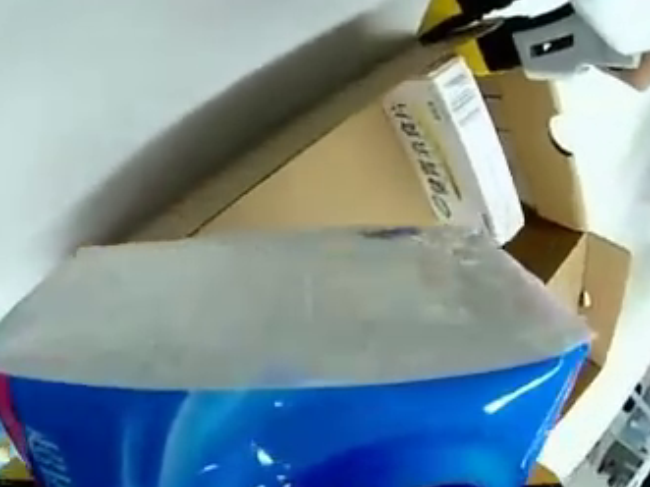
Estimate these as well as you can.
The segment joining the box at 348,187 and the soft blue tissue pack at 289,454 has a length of 22.2 cm.
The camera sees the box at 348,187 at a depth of 25.9 cm.
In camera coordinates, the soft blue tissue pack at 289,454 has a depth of 4.6 cm.
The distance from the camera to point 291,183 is 24.2 cm.
